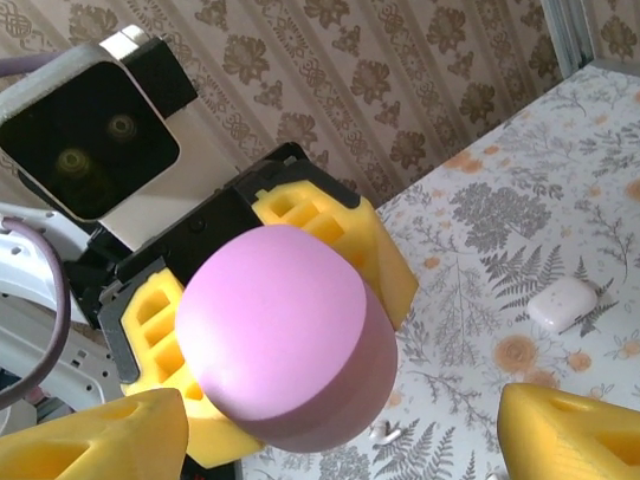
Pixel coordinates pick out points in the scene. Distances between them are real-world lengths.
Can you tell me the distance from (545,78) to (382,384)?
2.772 feet

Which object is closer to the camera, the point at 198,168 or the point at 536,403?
the point at 536,403

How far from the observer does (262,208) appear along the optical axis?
5.90 inches

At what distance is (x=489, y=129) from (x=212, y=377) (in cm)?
81.1

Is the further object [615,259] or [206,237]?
[615,259]

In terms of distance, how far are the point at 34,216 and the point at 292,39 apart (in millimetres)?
466

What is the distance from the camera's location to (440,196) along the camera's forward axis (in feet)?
2.217

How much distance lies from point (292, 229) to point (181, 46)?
0.620 meters

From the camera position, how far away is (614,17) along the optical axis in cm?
65.2

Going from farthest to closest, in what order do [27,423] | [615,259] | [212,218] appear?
1. [27,423]
2. [615,259]
3. [212,218]

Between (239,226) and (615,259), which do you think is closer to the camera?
(239,226)

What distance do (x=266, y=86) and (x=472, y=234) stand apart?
0.369 m

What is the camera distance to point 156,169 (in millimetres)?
155

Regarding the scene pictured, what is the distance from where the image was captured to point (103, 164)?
14.6cm

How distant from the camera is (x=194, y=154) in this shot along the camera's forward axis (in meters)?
0.175

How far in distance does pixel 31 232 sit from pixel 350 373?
289 millimetres

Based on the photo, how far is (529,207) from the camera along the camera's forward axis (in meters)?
0.564

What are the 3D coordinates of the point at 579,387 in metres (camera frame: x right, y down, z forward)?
(0.222, 0.126, 0.388)

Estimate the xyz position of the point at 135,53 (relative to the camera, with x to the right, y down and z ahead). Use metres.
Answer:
(-0.060, -0.060, 0.149)

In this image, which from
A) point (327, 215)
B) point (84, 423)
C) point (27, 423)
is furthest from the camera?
point (27, 423)

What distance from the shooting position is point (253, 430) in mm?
90

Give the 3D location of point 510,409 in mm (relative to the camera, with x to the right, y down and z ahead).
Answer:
(37, 33, 88)

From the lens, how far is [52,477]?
7.5 cm
